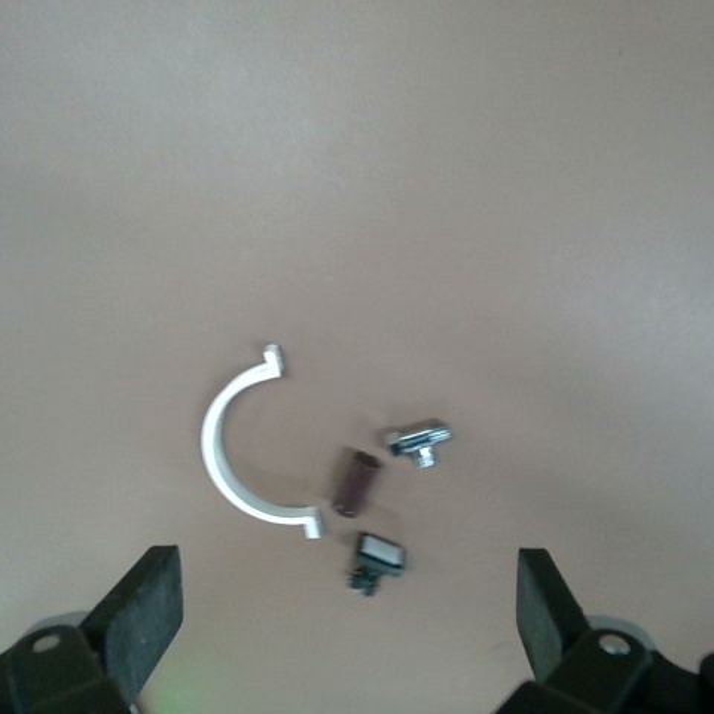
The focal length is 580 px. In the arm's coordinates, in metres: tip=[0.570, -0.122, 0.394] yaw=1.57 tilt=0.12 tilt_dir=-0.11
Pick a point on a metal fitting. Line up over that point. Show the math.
Metal fitting: at (415, 439)
Spot straight below the gripper: (379, 344)
Offset right in the image ≈ 0.033 m
Offset up in the image ≈ -0.092 m
Image right, in the arm's axes = (cos(yaw), sin(yaw)) = (cos(1.57), sin(1.57)) = (0.001, 1.000)
Image up, in the arm's axes = (-sin(yaw), cos(yaw)) = (-1.000, 0.001)
Move = offset right · image right + offset up · image up = 0.033 · (0.001, 1.000) + (-0.092) · (-1.000, 0.001) = (0.092, 0.033) m
Target = tip + move = (0.570, -0.122) + (0.092, 0.033) = (0.662, -0.089) m
Length of the move = √(0.092² + 0.033²) = 0.098 m
Already lined up (within 0.02 m)? 0.098 ≥ 0.02, so no
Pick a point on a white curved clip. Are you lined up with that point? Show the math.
White curved clip: at (307, 516)
Spot straight below the gripper: (379, 344)
Offset right in the image ≈ -0.077 m
Offset up in the image ≈ -0.172 m
Image right, in the arm's axes = (cos(yaw), sin(yaw)) = (cos(1.57), sin(1.57)) = (0.001, 1.000)
Image up, in the arm's axes = (-sin(yaw), cos(yaw)) = (-1.000, 0.001)
Move = offset right · image right + offset up · image up = -0.077 · (0.001, 1.000) + (-0.172) · (-1.000, 0.001) = (0.172, -0.077) m
Target = tip + move = (0.570, -0.122) + (0.172, -0.077) = (0.742, -0.199) m
Length of the move = √(0.172² + (-0.077)²) = 0.188 m
Lined up (within 0.02 m)? 0.188 ≥ 0.02, so no
